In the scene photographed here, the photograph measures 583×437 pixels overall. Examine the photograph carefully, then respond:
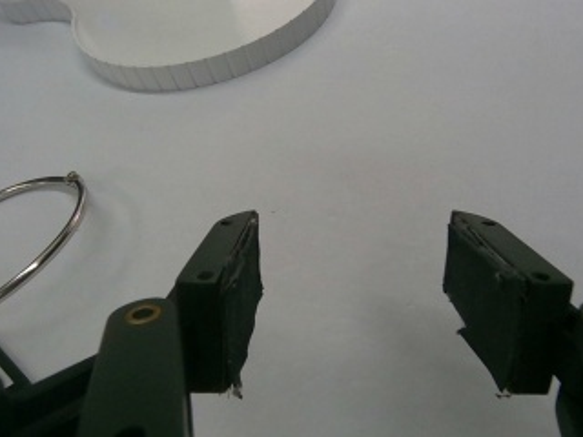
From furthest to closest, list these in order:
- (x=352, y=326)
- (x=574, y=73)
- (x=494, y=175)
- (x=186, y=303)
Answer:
1. (x=574, y=73)
2. (x=494, y=175)
3. (x=352, y=326)
4. (x=186, y=303)

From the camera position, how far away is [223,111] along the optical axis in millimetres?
198

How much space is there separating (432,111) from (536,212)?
0.207 ft

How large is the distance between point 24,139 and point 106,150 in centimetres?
5.4

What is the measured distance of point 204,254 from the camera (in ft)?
0.274

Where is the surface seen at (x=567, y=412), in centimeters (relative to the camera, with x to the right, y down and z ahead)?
(4.6, 3.3, 6.3)

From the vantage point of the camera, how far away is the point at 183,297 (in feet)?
0.243

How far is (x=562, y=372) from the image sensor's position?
6.5cm

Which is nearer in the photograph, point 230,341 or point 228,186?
point 230,341

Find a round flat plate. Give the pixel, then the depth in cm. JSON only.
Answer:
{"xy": [199, 35], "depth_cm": 21.7}

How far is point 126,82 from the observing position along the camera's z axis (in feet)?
0.730

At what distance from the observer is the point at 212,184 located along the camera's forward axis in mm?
172

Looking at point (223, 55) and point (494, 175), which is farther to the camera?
point (223, 55)

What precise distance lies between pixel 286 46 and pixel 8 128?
0.521 feet

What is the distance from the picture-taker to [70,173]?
180 millimetres

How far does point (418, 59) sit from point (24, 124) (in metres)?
0.212

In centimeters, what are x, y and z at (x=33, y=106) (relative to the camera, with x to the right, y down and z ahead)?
(-14.5, -6.3, 23.3)

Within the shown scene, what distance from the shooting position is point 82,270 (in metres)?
0.161
